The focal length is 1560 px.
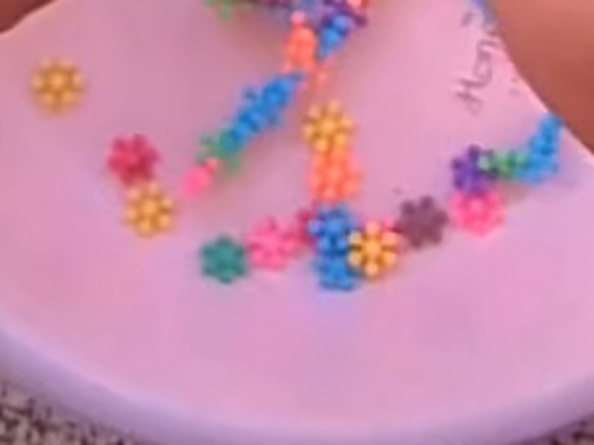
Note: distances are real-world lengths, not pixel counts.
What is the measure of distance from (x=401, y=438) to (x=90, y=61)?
0.257 metres

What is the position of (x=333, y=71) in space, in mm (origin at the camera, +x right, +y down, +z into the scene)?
(18, -77, 797)

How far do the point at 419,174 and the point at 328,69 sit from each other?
72 millimetres

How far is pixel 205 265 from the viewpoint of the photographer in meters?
0.809

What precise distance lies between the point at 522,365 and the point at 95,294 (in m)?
0.227

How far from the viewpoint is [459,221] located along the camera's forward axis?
2.670 feet

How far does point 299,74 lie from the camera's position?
79.5 centimetres

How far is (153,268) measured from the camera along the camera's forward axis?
0.808 m

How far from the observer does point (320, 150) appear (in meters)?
0.804

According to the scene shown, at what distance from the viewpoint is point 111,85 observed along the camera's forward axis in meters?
0.803

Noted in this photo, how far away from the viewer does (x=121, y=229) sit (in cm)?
80.8

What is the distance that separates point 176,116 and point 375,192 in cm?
11.0

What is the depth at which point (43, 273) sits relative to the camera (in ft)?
2.652

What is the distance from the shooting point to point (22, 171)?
80.0cm

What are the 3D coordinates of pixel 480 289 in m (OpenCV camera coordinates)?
(0.096, 0.035, 0.820)

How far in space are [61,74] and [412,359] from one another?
0.236m

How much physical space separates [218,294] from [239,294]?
0.011m

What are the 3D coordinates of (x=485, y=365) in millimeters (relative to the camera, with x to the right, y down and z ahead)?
(99, 75, 825)
